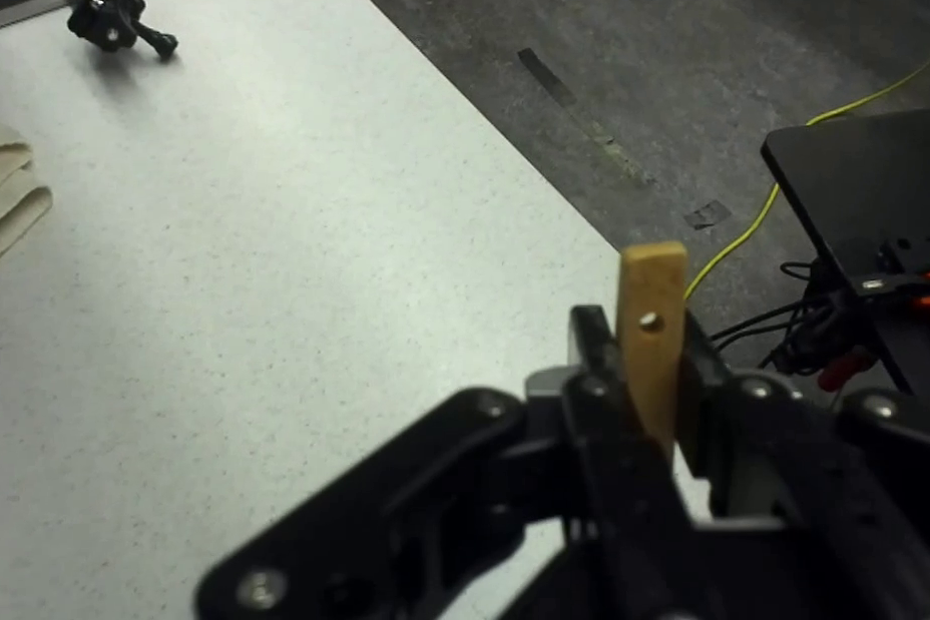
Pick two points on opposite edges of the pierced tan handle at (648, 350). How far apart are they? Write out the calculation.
Actual span ≈ 1.2 cm
Edge pixels: (622, 349), (681, 353)
Span in pixels = √((681 − 622)² + (353 − 349)²) = 59 px
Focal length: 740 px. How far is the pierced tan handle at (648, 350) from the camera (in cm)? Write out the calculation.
Depth = focal length × actual span ÷ span in pixels = 740 × 1.2 ÷ 59 = 15.1 cm
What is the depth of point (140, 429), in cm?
38.0
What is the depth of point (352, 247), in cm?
45.0
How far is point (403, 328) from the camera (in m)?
0.423
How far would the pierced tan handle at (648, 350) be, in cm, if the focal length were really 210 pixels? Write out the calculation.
Depth = focal length × actual span ÷ span in pixels = 210 × 1.2 ÷ 59 = 4.3 cm
